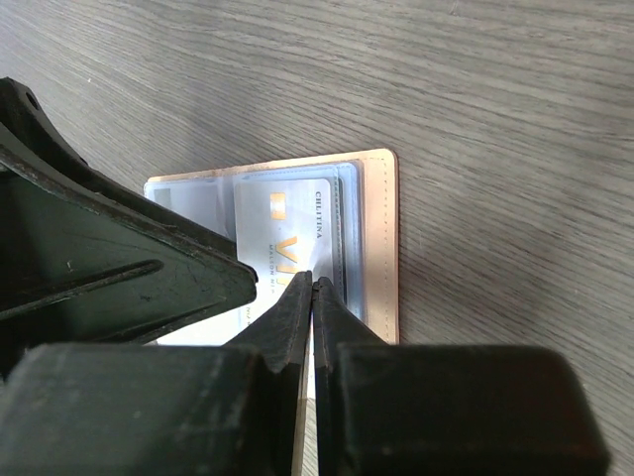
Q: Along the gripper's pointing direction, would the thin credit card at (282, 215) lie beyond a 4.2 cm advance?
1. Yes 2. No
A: 2. No
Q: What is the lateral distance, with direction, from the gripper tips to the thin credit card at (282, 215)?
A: left by 1.2 cm
